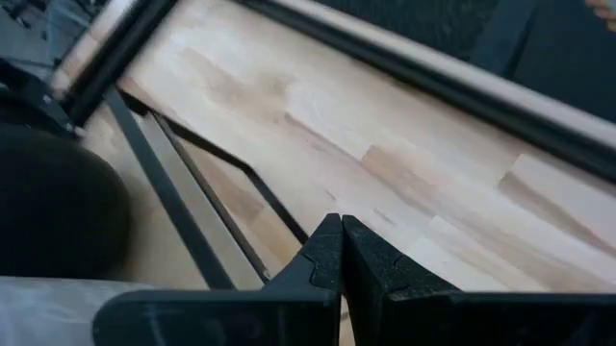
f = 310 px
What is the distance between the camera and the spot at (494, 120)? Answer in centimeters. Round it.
The spot at (494, 120) sits about 28 cm away.
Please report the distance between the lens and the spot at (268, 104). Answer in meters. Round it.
About 0.39 m.
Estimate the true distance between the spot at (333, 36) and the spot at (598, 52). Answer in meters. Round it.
About 0.93 m, straight-line.
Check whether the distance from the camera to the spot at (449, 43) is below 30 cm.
No.
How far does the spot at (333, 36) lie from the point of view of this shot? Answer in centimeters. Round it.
Maybe 37 cm.
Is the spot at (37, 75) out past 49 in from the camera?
No.
